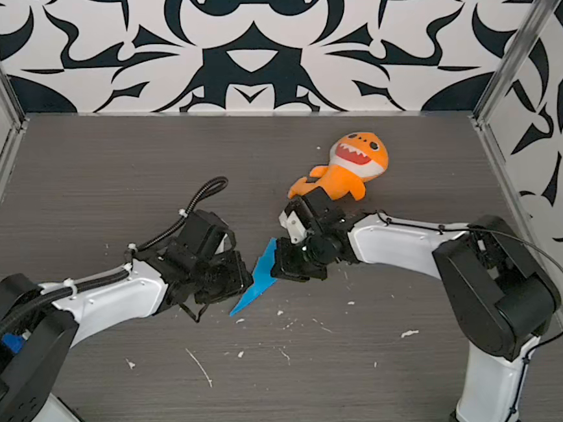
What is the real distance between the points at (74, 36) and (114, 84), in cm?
15.2
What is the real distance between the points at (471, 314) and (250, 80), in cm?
81.4
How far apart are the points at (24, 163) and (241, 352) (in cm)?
70.2
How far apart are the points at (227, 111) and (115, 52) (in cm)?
32.0
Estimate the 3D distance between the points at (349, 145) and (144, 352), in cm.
58.8
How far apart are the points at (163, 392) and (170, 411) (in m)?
0.035
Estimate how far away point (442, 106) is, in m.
1.283
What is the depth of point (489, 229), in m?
0.547
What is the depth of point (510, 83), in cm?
117.9
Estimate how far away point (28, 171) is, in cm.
121.1
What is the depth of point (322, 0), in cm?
105.8
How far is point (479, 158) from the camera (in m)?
1.207
